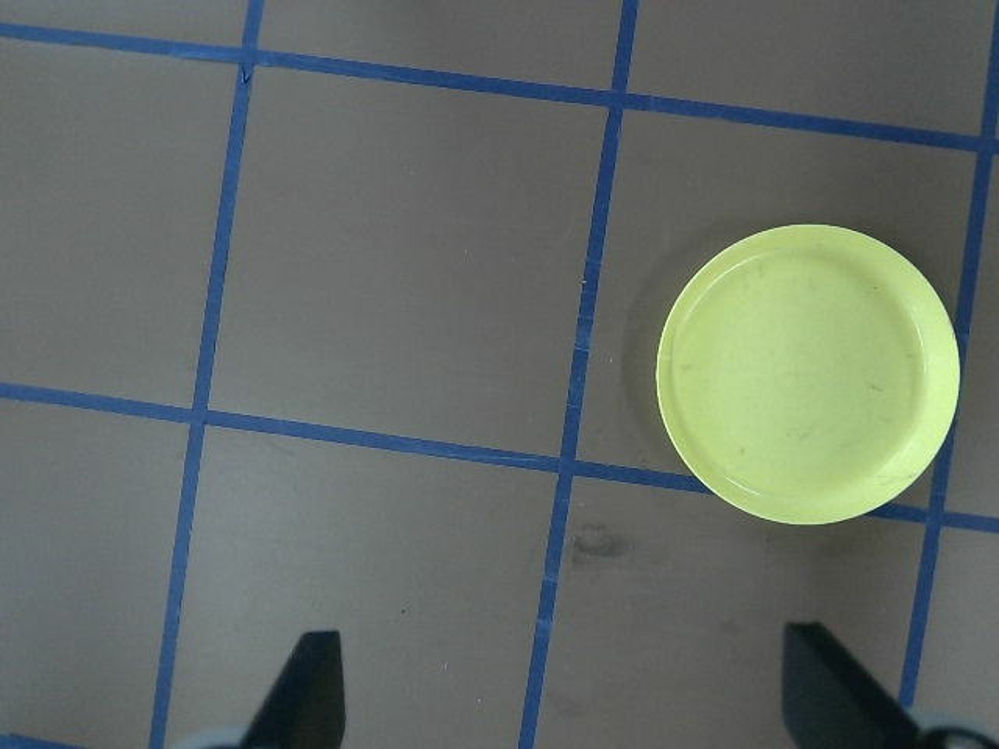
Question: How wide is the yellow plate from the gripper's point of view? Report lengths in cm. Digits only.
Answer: 18

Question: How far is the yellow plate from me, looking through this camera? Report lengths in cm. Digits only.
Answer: 46

